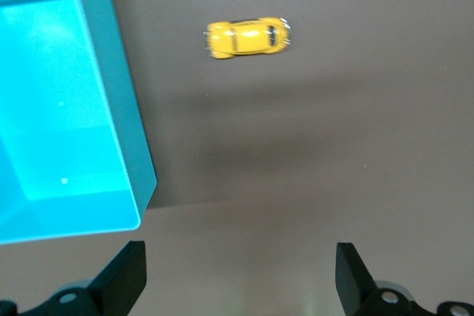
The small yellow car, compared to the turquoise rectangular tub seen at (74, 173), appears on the right side in the image.
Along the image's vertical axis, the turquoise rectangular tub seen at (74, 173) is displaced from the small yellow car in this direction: down.
